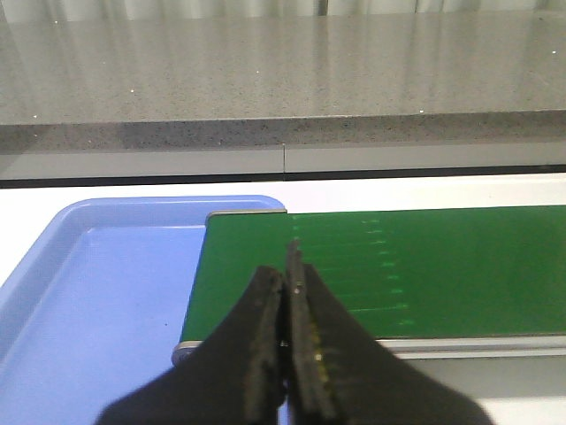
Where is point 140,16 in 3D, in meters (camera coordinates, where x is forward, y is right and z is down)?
(1.000, -0.326, -0.405)

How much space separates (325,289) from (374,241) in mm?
292

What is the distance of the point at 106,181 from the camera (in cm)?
59.2

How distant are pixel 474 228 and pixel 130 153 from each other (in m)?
0.417

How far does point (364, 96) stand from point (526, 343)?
0.379 meters

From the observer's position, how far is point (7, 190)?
579 millimetres

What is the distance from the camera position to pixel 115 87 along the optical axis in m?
0.638

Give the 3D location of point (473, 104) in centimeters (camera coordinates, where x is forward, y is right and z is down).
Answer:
(56.3, 24.3, -11.6)

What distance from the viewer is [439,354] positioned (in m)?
0.305

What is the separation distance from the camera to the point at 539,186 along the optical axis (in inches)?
22.77

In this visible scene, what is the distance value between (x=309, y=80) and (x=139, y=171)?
27.9 centimetres

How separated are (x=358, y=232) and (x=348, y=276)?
58mm

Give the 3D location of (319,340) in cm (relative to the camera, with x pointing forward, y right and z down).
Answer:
(7.5, 0.6, 2.5)

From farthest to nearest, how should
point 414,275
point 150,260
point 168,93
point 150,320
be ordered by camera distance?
point 168,93 > point 150,260 > point 150,320 > point 414,275

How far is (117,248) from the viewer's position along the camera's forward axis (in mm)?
477

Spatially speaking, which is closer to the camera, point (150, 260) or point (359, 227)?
point (359, 227)

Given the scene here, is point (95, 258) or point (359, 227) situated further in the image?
point (95, 258)

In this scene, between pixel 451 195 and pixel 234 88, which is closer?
pixel 451 195

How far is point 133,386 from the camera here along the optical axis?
0.339m

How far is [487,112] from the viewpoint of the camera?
543mm

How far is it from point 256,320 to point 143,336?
1.091 feet

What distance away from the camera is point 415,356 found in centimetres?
30.4

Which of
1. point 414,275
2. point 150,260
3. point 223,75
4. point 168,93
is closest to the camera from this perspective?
point 414,275
